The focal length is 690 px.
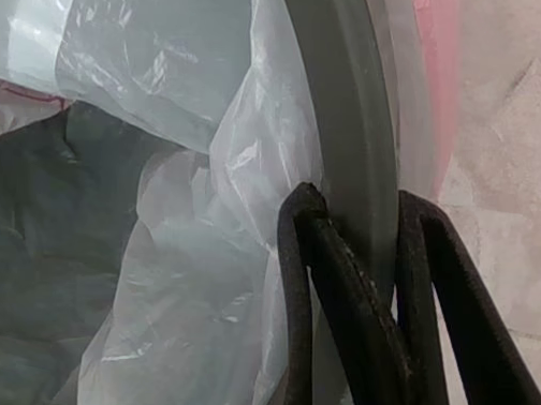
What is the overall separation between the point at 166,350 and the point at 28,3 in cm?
7.9

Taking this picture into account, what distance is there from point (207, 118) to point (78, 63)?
0.03 metres

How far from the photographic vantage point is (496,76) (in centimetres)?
34.7

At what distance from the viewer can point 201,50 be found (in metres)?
0.13

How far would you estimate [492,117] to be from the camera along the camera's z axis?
0.36m

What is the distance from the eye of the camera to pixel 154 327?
0.535 feet

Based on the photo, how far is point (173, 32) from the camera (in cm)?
13.2

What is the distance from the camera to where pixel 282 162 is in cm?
12.4

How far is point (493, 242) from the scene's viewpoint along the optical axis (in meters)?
0.38

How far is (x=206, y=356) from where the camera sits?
156 millimetres

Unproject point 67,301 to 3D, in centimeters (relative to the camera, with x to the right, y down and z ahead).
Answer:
(-6.4, 3.2, 22.4)

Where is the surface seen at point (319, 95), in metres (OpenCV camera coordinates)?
(0.008, -0.017, 0.110)

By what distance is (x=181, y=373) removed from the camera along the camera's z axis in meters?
0.16

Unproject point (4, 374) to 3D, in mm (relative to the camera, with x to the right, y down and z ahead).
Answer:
(-75, 49, 201)

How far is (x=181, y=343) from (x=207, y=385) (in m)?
0.01

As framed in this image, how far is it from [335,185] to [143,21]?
49mm

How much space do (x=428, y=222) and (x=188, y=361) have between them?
7.0 centimetres
